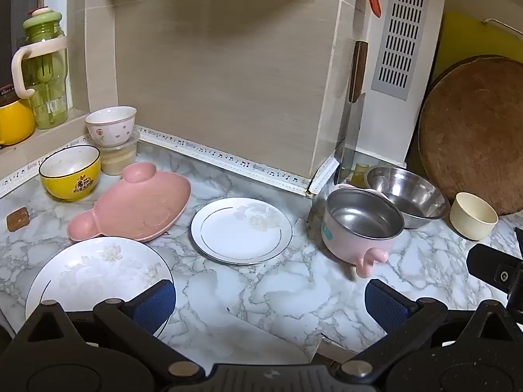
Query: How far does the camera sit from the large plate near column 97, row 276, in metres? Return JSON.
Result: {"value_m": 0.353}
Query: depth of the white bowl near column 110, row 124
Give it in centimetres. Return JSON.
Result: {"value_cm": 48.3}
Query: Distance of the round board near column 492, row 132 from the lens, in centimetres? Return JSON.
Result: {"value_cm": 47.7}
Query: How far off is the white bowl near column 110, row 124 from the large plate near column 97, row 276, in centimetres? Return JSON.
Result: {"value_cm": 29.1}
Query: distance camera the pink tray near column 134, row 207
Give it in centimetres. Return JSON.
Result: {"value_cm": 48.4}
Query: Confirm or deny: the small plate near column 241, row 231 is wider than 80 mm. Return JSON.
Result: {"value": true}
